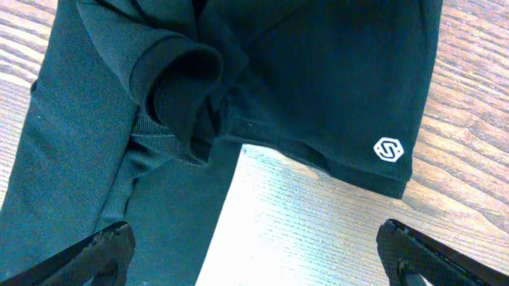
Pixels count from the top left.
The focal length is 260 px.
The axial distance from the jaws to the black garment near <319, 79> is 4.1 inches.
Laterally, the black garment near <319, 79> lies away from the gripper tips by 1.7 inches to the right.
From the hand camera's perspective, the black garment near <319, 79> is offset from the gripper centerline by 1.3 inches up.
